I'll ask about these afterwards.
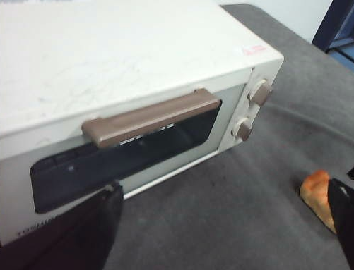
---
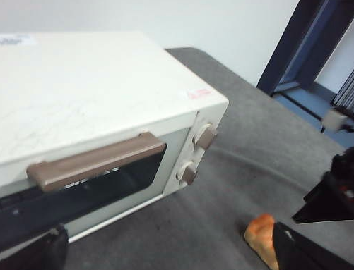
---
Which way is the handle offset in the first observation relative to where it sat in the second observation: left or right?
right
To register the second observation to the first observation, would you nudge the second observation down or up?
up
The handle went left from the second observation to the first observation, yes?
no
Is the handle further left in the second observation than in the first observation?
yes
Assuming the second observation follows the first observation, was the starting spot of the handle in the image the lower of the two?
no
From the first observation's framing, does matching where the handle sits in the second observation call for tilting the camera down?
no
